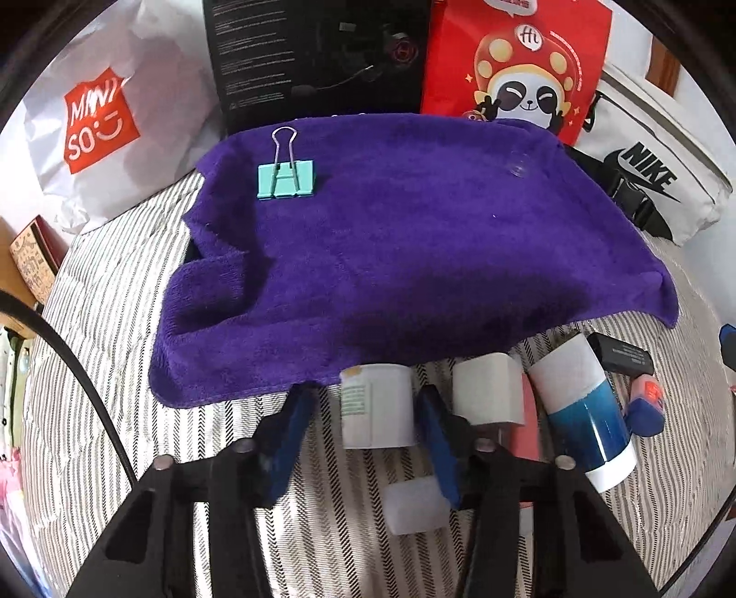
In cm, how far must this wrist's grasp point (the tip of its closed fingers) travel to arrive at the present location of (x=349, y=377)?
2.6

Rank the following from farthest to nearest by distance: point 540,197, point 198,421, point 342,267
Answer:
point 540,197 → point 342,267 → point 198,421

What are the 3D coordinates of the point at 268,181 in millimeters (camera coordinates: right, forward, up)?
(-68, 178, 100)

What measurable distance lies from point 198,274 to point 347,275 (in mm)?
77

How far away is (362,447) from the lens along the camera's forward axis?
9.7 centimetres

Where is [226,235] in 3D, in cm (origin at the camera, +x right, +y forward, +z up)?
(-7.7, 14.1, 4.7)

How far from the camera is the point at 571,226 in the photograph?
18.5 cm

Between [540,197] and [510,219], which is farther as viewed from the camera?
[540,197]

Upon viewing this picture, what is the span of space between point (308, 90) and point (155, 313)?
0.788 ft

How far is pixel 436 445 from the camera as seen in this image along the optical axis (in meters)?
0.088

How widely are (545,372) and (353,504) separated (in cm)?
10.2

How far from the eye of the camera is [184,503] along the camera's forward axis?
0.056 meters

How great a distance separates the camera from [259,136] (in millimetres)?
194

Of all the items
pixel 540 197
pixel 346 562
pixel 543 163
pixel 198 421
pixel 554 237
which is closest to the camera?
pixel 346 562

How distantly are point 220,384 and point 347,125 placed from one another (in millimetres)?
224

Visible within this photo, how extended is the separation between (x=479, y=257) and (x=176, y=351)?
16.8 centimetres

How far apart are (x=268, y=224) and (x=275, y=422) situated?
0.433 feet

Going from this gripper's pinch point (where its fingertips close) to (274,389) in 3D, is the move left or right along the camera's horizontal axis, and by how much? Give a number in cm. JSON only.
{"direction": "left", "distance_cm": 4.0}

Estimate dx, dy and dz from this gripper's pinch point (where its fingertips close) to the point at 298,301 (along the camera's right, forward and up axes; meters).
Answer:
(-0.033, 0.011, 0.044)

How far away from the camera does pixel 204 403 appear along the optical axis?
117 millimetres

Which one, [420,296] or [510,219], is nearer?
[420,296]

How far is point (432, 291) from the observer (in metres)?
0.147

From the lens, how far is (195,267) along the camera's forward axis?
11.5cm

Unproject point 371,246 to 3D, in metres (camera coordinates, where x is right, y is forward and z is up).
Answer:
(0.005, 0.162, 0.043)

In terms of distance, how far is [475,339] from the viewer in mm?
133

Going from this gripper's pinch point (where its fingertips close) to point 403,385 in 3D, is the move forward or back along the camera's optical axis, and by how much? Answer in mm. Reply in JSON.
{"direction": "back", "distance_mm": 24}
